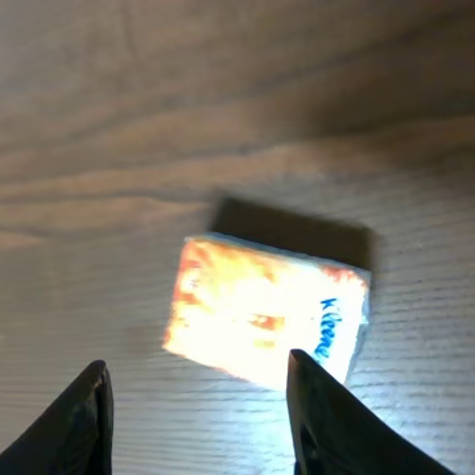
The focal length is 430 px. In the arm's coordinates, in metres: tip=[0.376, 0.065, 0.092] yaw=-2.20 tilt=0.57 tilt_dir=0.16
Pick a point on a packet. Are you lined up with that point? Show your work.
Packet: at (267, 301)
Where the gripper would land: (268, 320)
Error right in the image ≈ -0.001 m
Error up in the image ≈ 0.007 m
Image right, in the arm's axes = (cos(yaw), sin(yaw)) = (cos(-2.20), sin(-2.20)) = (-0.589, -0.808)
Image up, in the arm's axes = (-sin(yaw), cos(yaw)) = (0.808, -0.589)
Move = error right × image right + error up × image up = -0.001 × (-0.589, -0.808) + 0.007 × (0.808, -0.589) = (0.006, -0.003) m
Goal = tip + move = (0.376, 0.065) + (0.006, -0.003) = (0.382, 0.062) m
Length of the move = √(0.006² + (-0.003)²) = 0.007 m
Lined up (within 0.02 m)? 0.007 < 0.02, so yes
